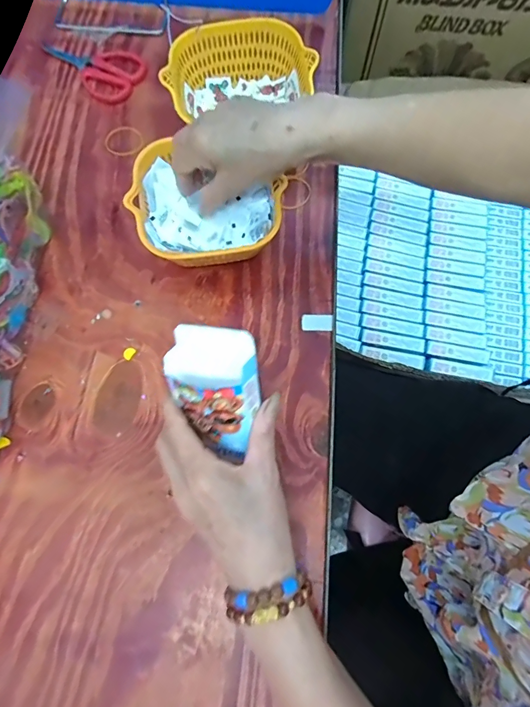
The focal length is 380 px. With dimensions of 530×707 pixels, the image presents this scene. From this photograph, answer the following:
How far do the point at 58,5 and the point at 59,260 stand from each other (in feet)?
1.25

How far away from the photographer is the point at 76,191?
443 mm

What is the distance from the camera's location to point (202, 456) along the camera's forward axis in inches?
10.49

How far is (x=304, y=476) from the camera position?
35.4 cm

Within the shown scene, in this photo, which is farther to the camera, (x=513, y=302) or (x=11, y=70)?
(x=513, y=302)

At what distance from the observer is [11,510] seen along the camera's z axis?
0.35 metres

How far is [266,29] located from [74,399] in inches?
17.79

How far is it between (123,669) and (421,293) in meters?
0.56

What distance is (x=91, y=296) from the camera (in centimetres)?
40.4

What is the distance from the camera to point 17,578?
0.33 m

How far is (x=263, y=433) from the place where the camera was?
0.925 ft

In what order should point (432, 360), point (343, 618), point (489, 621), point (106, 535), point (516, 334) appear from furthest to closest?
point (516, 334), point (432, 360), point (343, 618), point (106, 535), point (489, 621)

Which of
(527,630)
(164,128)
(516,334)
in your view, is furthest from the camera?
(516,334)

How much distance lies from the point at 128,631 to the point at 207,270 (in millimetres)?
338

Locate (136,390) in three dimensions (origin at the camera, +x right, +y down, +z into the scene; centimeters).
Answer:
(-12.6, 3.7, 37.7)

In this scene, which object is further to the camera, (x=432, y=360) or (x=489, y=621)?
(x=432, y=360)

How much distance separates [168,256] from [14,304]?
6.42 inches

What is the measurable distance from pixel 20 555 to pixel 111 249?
0.31m

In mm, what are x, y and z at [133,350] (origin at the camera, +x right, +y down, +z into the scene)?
(-133, -3, 386)

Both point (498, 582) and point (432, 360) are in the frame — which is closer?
point (498, 582)

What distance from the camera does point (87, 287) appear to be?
40.7 cm

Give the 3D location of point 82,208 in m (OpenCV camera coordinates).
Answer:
(-0.208, -0.165, 0.436)

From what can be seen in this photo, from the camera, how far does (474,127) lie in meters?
0.27
